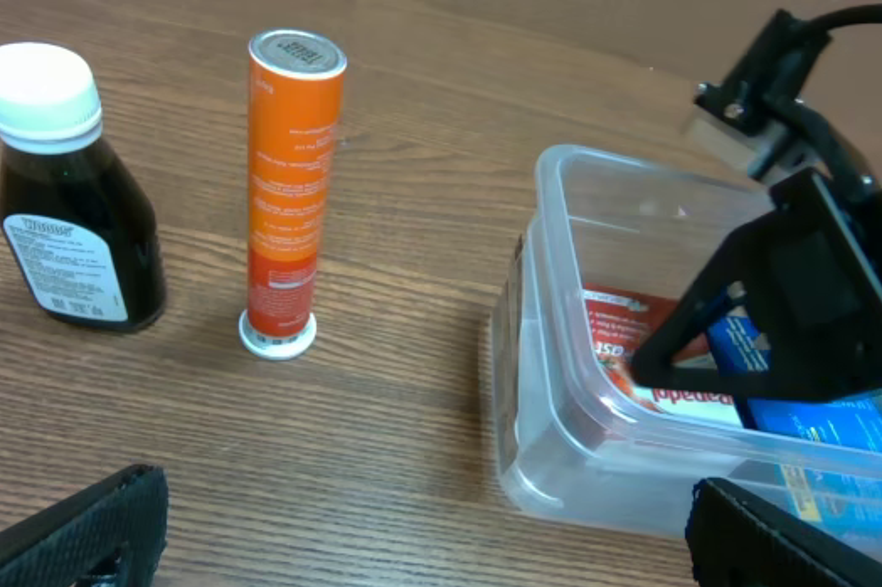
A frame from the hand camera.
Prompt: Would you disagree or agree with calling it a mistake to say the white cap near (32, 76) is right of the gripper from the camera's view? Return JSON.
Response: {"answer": "agree"}

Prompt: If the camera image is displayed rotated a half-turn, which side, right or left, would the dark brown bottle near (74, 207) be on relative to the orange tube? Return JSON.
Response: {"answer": "right"}

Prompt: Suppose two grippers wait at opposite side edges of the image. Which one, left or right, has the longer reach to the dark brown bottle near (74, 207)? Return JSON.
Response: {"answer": "right"}

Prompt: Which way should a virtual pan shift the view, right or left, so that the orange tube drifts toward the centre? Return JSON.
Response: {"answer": "left"}

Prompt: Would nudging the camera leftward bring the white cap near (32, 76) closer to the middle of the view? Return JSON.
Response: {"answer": "yes"}

